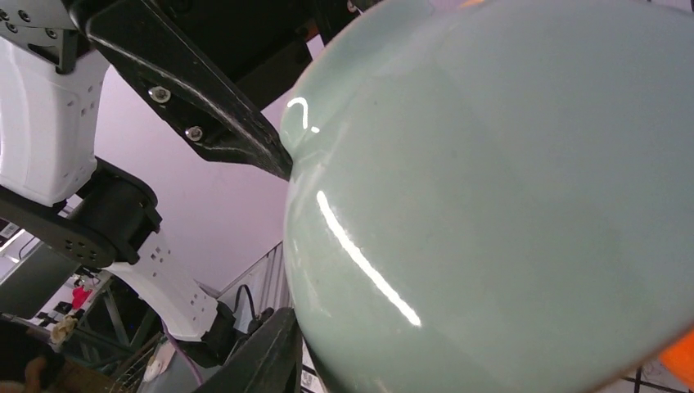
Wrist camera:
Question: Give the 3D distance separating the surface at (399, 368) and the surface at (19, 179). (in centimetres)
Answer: 39.6

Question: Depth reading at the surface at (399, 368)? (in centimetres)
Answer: 6.6

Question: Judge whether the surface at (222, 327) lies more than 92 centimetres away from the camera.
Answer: no

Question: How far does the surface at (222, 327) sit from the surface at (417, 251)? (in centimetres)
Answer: 56.8

